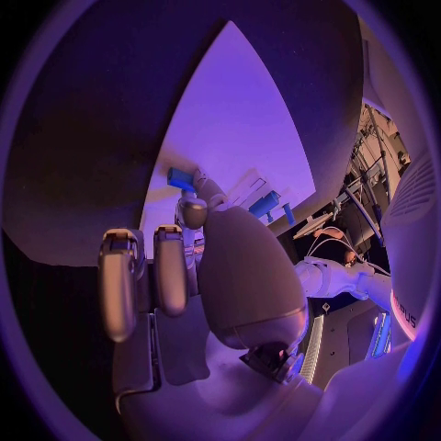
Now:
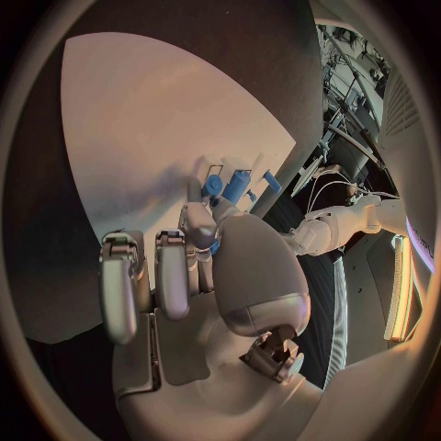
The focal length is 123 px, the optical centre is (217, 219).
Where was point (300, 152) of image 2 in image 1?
[316, 201]
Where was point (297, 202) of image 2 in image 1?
[296, 246]
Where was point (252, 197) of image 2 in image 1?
[269, 218]
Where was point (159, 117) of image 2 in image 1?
[247, 126]
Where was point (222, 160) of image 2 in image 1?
[265, 178]
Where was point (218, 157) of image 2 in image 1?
[262, 174]
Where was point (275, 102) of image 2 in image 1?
[312, 154]
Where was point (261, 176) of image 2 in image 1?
[282, 205]
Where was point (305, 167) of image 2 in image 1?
[314, 217]
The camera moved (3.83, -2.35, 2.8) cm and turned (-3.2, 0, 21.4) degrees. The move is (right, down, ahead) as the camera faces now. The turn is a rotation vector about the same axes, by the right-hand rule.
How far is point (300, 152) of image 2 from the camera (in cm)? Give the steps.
Same point in image 1: (316, 201)
Lens distortion: too large to triangulate
Depth by eye ≈ 36.1 cm
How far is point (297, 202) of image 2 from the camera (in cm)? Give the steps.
Same point in image 1: (296, 246)
Lens distortion: too large to triangulate
Depth by eye ≈ 195.6 cm
